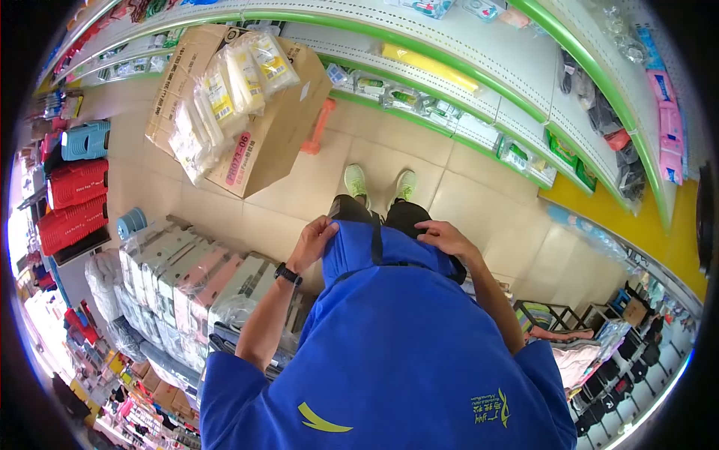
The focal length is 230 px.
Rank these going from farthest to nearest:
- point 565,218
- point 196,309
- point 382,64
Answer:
point 565,218, point 196,309, point 382,64

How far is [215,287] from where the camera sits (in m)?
1.15

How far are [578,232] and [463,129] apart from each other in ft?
4.00

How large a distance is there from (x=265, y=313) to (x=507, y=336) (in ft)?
1.52

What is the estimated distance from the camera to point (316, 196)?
1.50m

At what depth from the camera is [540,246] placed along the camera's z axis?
5.694 ft

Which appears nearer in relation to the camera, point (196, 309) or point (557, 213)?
point (196, 309)

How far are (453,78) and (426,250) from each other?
2.208 ft

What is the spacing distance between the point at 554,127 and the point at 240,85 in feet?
2.69

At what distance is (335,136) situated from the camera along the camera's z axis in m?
1.33

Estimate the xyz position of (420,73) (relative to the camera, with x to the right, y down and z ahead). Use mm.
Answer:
(209, -553, 717)

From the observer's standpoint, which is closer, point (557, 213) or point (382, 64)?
point (382, 64)

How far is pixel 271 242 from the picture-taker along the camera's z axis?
1526mm

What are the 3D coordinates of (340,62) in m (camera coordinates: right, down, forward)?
(-0.091, -0.611, 0.731)

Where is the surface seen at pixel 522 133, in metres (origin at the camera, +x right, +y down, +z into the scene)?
(0.707, -0.391, 0.797)

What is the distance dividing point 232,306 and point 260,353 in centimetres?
83.0

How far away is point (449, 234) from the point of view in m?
0.50

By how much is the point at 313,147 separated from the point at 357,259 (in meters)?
0.94

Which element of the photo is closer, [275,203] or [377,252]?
[377,252]

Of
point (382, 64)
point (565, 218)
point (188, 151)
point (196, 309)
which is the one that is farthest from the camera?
point (565, 218)

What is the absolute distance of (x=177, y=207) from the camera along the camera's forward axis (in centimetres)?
149.3

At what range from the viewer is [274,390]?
192 millimetres

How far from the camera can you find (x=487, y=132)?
117.7cm
